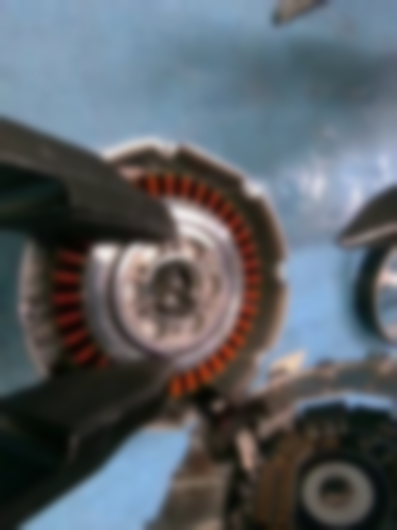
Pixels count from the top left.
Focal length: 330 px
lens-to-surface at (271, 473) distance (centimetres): 8.6
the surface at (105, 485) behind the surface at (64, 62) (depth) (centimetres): 2.1
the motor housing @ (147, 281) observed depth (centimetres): 10.3
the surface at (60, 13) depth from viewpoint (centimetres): 11.5
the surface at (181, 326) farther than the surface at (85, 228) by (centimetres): 3.5
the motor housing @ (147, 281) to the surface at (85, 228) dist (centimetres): 3.2
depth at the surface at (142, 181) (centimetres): 10.5
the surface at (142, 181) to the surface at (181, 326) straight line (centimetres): 4.9
